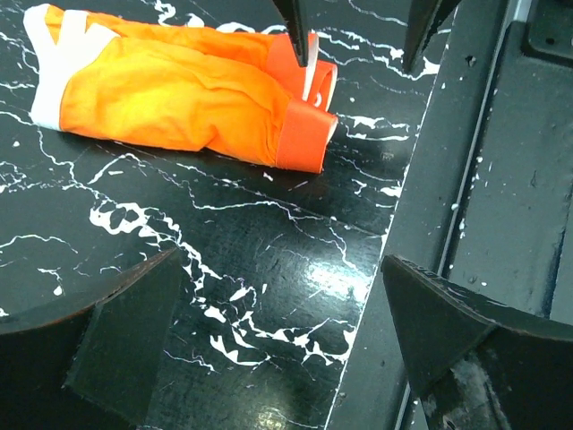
Range to the fabric (m)? Use a full sentence.
Answer:
The fabric has a depth from the camera of 0.232 meters.
Any idea how wide the fabric is (m)? Use a full sentence.
Answer:
The fabric is roughly 0.086 meters across.
Length of the fabric (longest side) (m)? Use a full sentence.
Answer:
The span of the fabric along its longest direction is 0.206 meters.
